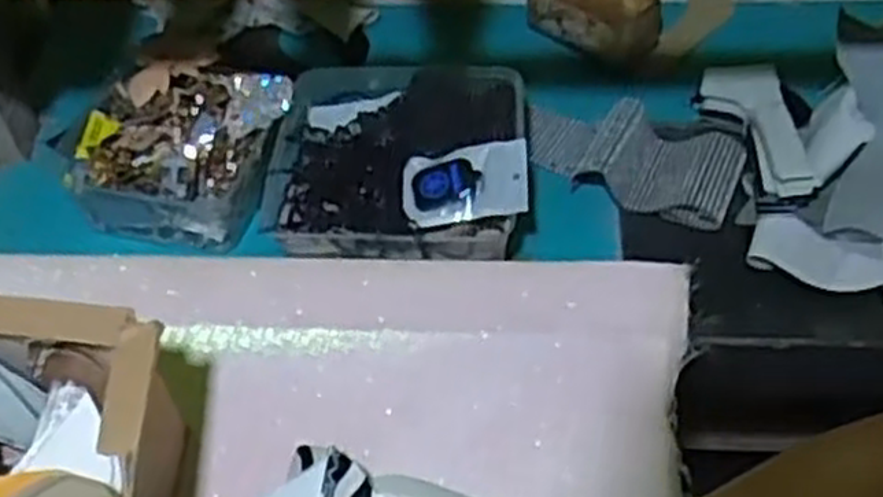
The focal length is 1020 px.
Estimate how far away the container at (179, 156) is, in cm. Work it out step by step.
Edges: (68, 156), (267, 156)
True span: about 16.8 cm
Span in the image = 267 - 68 = 199 px
Depth = focal length * true span / span in the image = 1020 * 16.8 / 199 = 86.1 cm
